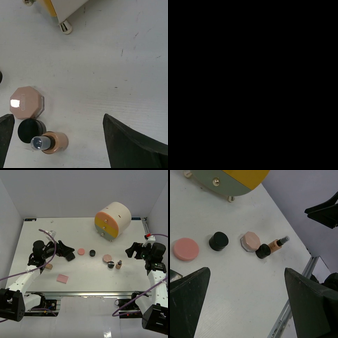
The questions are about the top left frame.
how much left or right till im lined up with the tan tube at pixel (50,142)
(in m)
left by 0.016 m
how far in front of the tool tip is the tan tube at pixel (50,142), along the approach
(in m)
0.029 m
